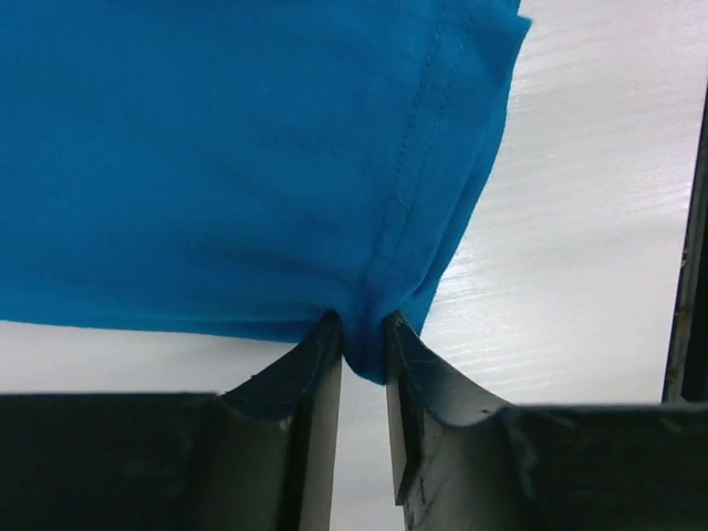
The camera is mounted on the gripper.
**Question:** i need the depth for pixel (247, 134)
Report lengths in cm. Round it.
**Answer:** around 12 cm

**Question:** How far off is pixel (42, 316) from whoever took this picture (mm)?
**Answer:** around 143 mm

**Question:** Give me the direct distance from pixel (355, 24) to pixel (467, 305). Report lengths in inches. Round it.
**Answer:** around 4 in

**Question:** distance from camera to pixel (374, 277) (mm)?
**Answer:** around 140 mm

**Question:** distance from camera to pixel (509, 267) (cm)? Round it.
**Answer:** around 15 cm

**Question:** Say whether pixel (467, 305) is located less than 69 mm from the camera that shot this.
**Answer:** nope

